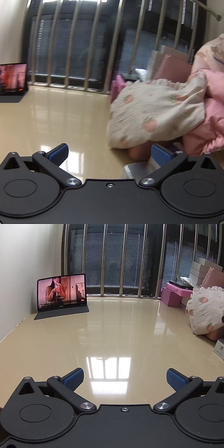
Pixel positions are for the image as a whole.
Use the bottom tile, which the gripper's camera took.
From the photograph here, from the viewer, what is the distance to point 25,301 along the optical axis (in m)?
0.552

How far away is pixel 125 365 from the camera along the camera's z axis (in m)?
0.318

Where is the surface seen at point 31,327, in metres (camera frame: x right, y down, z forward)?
(-0.360, -0.039, 0.491)

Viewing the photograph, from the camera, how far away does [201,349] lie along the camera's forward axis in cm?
36.9

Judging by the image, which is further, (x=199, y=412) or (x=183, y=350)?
(x=183, y=350)

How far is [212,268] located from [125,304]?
22.42 inches

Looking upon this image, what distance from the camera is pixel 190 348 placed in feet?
1.242

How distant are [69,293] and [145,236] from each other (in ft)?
1.976

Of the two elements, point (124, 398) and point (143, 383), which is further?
point (143, 383)

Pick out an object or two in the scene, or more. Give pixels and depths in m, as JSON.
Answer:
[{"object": "tablet", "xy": [61, 292], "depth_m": 0.654}, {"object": "strawberry cloth", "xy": [216, 310], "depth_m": 0.356}, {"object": "table", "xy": [114, 334], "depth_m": 0.447}]

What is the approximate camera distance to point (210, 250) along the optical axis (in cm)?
63.3

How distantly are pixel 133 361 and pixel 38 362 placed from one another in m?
0.267

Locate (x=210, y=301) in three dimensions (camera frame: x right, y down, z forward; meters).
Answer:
(0.384, -0.141, 0.385)

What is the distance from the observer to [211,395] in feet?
0.179

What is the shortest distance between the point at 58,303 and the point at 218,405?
742 millimetres

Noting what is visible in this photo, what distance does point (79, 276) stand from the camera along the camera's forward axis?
66.3cm

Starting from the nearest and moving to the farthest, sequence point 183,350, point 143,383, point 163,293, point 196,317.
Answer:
point 143,383 < point 183,350 < point 196,317 < point 163,293

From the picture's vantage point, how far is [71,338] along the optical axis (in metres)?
0.422
